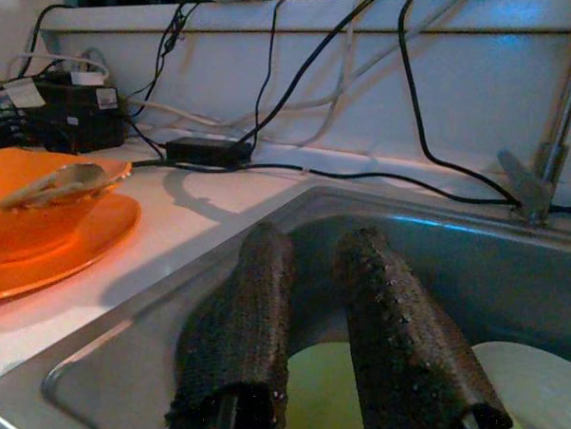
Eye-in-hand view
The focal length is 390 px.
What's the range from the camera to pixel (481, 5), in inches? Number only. 15.5
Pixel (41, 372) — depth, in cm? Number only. 20.1
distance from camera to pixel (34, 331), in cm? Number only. 23.5
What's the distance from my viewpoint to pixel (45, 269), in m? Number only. 0.291
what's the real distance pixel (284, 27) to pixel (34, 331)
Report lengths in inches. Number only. 17.4
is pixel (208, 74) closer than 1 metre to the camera Yep
